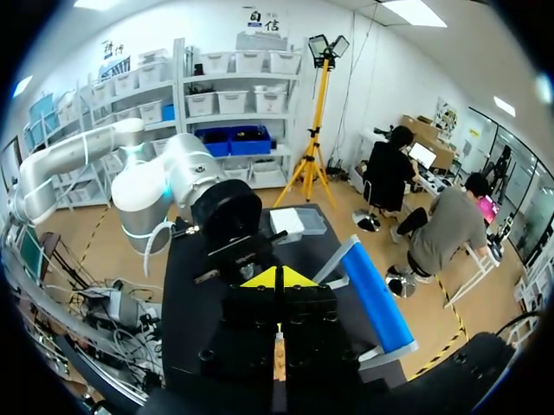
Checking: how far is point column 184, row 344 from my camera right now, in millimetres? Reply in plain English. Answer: Along the camera's viewing axis, point column 184, row 344 is 352 millimetres out.
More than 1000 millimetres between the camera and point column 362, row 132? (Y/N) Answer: Y.
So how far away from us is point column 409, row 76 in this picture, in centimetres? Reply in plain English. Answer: The range from the camera to point column 409, row 76 is 195.9 centimetres.
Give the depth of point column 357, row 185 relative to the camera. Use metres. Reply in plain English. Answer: The distance from the camera to point column 357, row 185 is 2.463 metres.
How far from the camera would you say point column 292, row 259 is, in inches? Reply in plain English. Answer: Along the camera's viewing axis, point column 292, row 259 is 25.4 inches out.
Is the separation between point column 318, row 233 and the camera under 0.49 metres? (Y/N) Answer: N.
